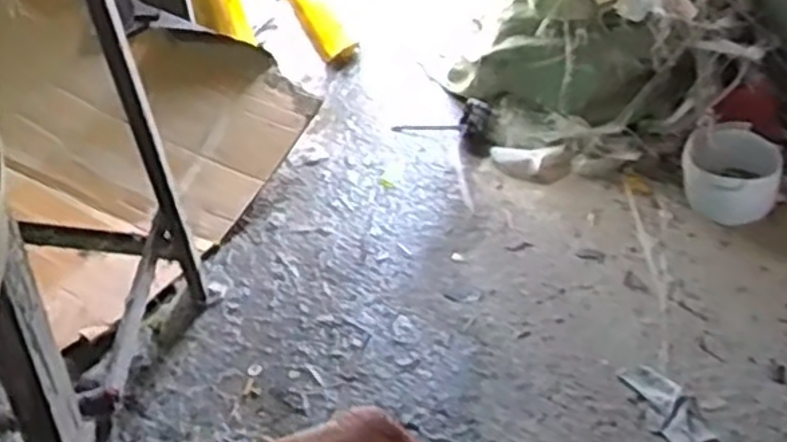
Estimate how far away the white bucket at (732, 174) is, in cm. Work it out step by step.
Endpoints: (731, 123), (731, 227)
Real span ≈ 17.7 cm
Span in pixels = 227 - 123 = 104 px
Focal length ≈ 850 px
Distance = focal length × real span / span in pixels = 850 × 17.7 / 104 = 144.7 cm
